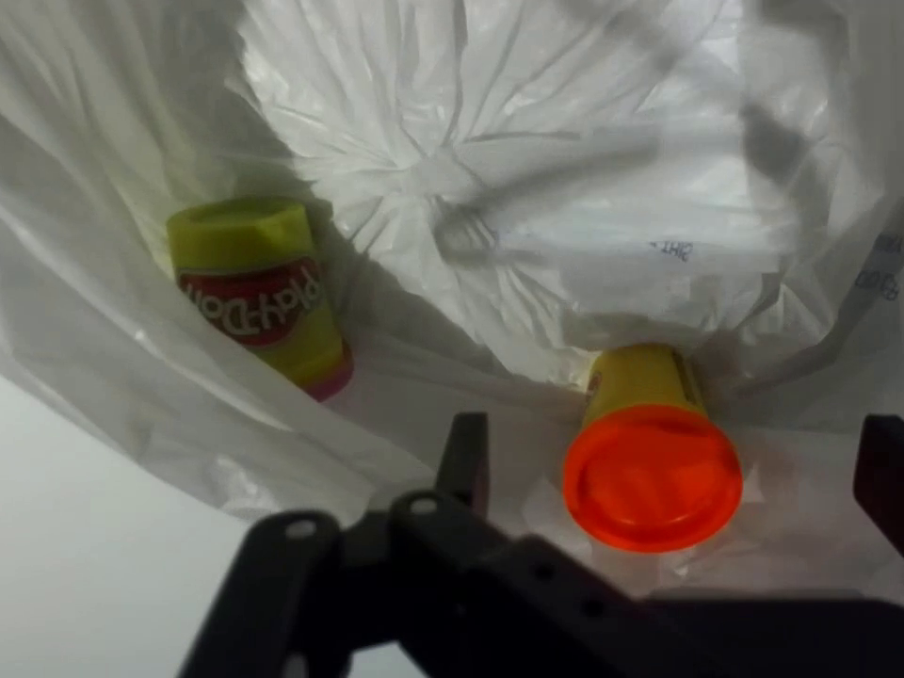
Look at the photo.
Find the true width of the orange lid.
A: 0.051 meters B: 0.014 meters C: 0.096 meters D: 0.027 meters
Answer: A
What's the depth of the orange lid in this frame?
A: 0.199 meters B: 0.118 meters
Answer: A
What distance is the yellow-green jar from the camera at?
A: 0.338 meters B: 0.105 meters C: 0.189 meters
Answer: C
